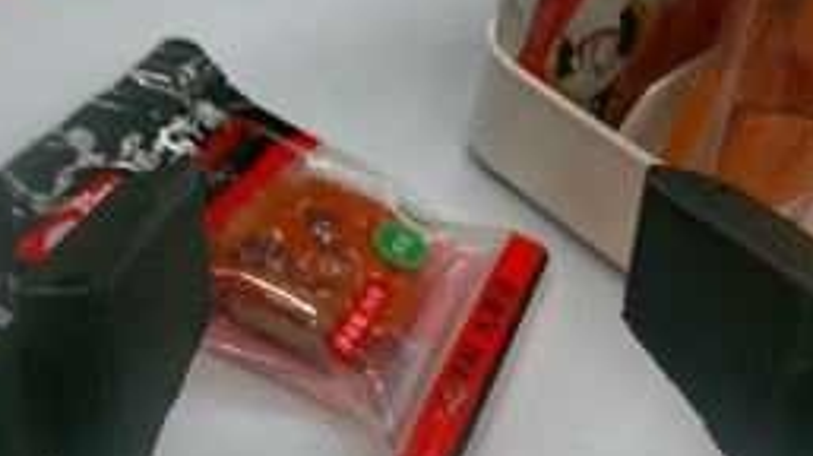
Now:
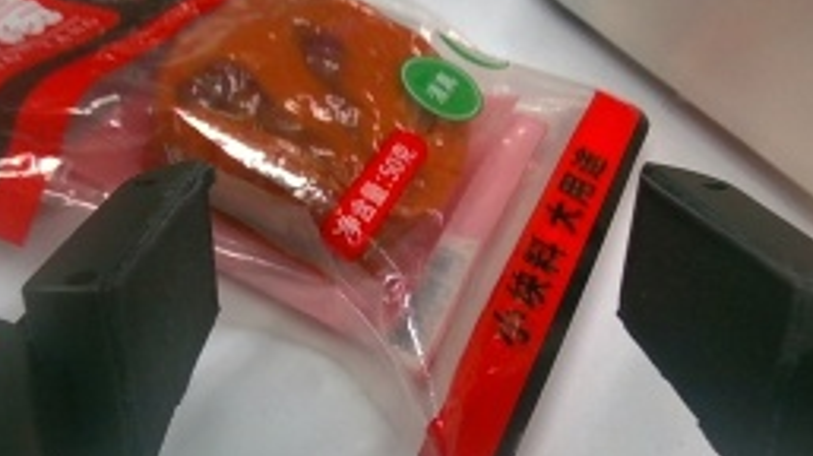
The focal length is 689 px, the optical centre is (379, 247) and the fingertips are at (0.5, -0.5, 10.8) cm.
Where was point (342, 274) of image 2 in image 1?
[340, 372]
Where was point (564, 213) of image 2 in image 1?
[486, 325]
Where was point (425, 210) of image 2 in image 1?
[390, 330]
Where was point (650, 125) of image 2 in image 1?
[550, 256]
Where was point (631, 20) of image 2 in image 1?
[535, 180]
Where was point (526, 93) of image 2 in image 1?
[463, 238]
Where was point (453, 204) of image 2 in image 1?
[411, 323]
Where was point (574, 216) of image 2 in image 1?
[492, 326]
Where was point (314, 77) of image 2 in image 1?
[318, 243]
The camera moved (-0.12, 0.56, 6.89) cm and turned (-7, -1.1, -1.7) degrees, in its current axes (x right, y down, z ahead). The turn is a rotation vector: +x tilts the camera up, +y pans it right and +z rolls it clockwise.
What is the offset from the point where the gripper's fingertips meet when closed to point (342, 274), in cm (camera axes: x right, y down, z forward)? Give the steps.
In image 1: (340, 372)
Lens distortion: small
Corrected for the turn = (340, 372) rotated by (7, 1.1, 1.7) degrees = (351, 285)
Parallax in y = 285 - 274 = 11 px
Pixels from centre = 285 - 247 = 38 px
Depth = (focal length * move down - pixels from centre * move ahead) / parallax = (689 * 0.56 - 38 * 6.89) / 11 = (385.84 - 261.82) / 11 = 124.02 / 11 = 11.3 cm
Right of the camera = (x - centre x) * depth / focal length = (342 - 379) * 11.3 / 689 = -0.6 cm
Down from the camera = (y - centre y) * depth / focal length = (274 - 247) * 11.3 / 689 = 0.4 cm
From the fingertips = (right, down, depth) - fingertips = (-0.6, 0.4, 11.3) - (0.5, -0.5, 10.8) = (-1.1, 0.9, 0.5) cm
Between the fingers? maybe
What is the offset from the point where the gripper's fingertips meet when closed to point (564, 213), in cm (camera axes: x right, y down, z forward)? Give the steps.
In image 1: (486, 325)
Lens distortion: small
Corrected for the turn = (486, 325) rotated by (7, 1.1, 1.7) degrees = (498, 244)
Parallax in x = 498 - 564 = -66 px
Pixels from centre = 498 - 379 = 119 px
Depth = (focal length * move right - pixels from centre * move ahead) / parallax = (689 * (-0.12) - 119 * 6.89) / (-66) = (-82.68 - 819.91) / (-66) = -902.59 / (-66) = 13.7 cm
Right of the camera = (x - centre x) * depth / focal length = (564 - 379) * 13.7 / 689 = 3.7 cm
Down from the camera = (y - centre y) * depth / focal length = (213 - 247) * 13.7 / 689 = -0.7 cm
From the fingertips = (right, down, depth) - fingertips = (3.7, -0.7, 13.7) - (0.5, -0.5, 10.8) = (3.2, -0.2, 2.9) cm
Between the fingers? no
